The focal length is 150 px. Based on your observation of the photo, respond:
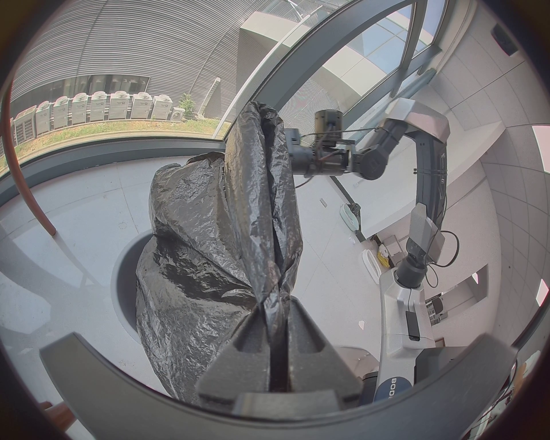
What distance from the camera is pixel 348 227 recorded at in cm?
192.4

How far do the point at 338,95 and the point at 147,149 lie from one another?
5.641 ft

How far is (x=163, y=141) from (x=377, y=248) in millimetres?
3567

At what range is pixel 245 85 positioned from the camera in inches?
23.78

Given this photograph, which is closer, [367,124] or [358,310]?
[358,310]

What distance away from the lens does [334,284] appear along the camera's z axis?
0.94 metres

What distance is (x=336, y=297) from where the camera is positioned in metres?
0.89

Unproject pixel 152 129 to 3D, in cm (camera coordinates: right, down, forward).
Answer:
(-55.3, -41.0, 48.7)

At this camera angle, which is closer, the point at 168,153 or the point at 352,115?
the point at 168,153

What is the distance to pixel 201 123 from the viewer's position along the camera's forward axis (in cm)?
66.0

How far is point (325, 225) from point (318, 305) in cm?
81.0

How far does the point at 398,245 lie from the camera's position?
100.71 inches

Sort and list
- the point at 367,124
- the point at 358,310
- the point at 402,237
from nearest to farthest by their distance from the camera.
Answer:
the point at 358,310, the point at 367,124, the point at 402,237

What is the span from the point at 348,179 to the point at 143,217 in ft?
10.43

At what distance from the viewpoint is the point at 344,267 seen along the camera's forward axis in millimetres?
1188

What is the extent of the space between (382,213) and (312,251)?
1608mm

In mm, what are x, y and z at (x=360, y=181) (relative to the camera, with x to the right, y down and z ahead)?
(1658, -754, 2604)

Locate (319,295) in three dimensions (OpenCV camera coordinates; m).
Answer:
(0.259, 0.434, 0.787)

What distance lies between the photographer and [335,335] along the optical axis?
68.1 cm

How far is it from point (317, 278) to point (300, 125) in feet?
4.57

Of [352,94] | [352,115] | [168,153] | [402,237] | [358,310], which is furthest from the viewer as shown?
[402,237]

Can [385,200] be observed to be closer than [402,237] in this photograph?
Yes

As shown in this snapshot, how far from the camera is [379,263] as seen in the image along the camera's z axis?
229.9 centimetres
